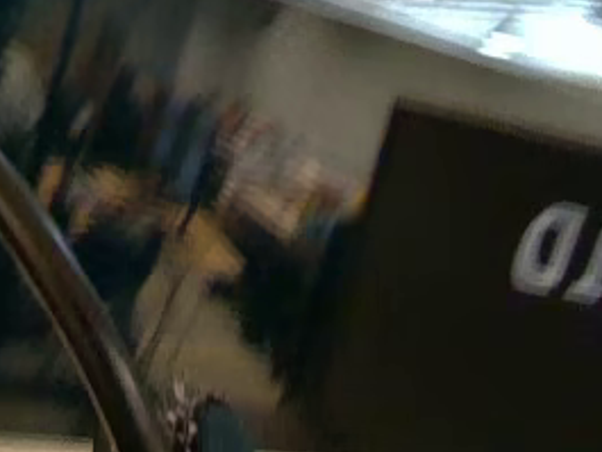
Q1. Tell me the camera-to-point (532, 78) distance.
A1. 73.9 cm

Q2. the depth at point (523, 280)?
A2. 80.8 cm

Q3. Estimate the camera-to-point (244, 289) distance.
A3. 68.2 cm

